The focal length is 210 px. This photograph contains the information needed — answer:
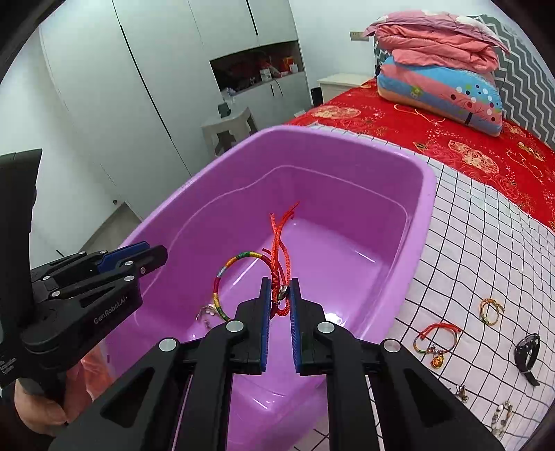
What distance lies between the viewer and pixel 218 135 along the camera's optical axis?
137.3cm

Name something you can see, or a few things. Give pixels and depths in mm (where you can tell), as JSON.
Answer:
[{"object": "rainbow cord bracelet", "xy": [225, 274]}, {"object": "gold charm", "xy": [437, 361], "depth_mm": 199}, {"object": "checked cloth", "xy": [478, 250]}, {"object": "purple plastic tub", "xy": [421, 207], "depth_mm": 148}, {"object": "black watch", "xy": [527, 350]}, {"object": "yellow-green bracelet", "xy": [490, 311]}]

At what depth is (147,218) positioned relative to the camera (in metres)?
0.22

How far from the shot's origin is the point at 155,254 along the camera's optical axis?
0.16m

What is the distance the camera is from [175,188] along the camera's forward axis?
146.9cm

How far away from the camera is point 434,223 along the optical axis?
0.34 m

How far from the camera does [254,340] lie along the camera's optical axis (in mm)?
74

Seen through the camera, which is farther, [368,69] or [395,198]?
[368,69]

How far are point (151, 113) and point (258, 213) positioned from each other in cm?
131.7

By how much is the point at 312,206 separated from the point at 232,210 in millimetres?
136

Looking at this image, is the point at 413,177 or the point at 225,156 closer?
the point at 413,177

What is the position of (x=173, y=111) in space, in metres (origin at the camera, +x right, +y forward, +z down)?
(-0.720, 1.148, -0.861)

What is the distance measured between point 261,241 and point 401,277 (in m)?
0.28

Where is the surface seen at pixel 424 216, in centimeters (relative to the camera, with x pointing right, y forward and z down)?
(11.7, 14.3, -1.6)

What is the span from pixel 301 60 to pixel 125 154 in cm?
186.4

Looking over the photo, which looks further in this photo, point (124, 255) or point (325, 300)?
point (325, 300)

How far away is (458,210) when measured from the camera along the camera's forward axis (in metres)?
0.34

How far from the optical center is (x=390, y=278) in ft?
0.40
